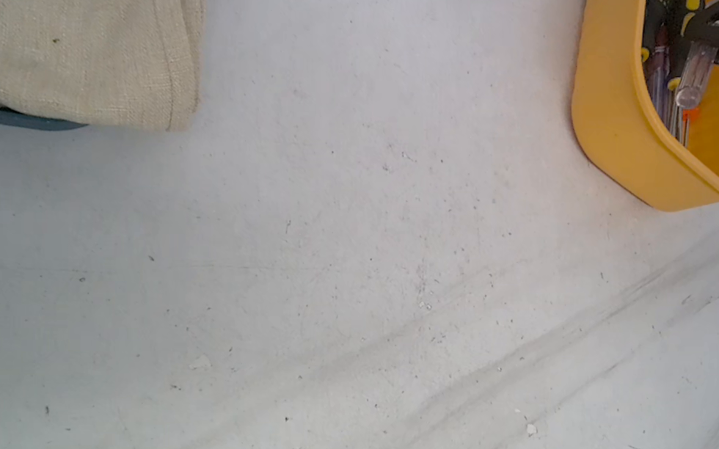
Along the viewing direction, how far away is the spot at pixel 367,432?
(A) 3.1cm
(B) 12.3cm
(C) 24.5cm
(D) 6.1cm
(C) 24.5cm
Along the viewing direction, how far away is the white marble-look desk seen at 332,315?
(A) 40.9cm
(B) 9.6cm
(C) 15.6cm
(D) 25.3cm
(D) 25.3cm
Along the viewing direction, how far away is the spot at pixel 147,84?
(A) 12.2cm
(B) 60.3cm
(C) 35.4cm
(D) 20.8cm
(D) 20.8cm
Along the viewing direction, how far away is the spot at pixel 435,252?
(A) 29.4cm
(B) 14.1cm
(C) 6.8cm
(A) 29.4cm
Along the viewing direction, how far away is the spot at pixel 430,125?
(A) 31.5cm
(B) 54.6cm
(A) 31.5cm
Along the viewing direction, how far away is the spot at pixel 243,180?
(A) 37.8cm
(B) 16.5cm
(C) 24.9cm
(C) 24.9cm
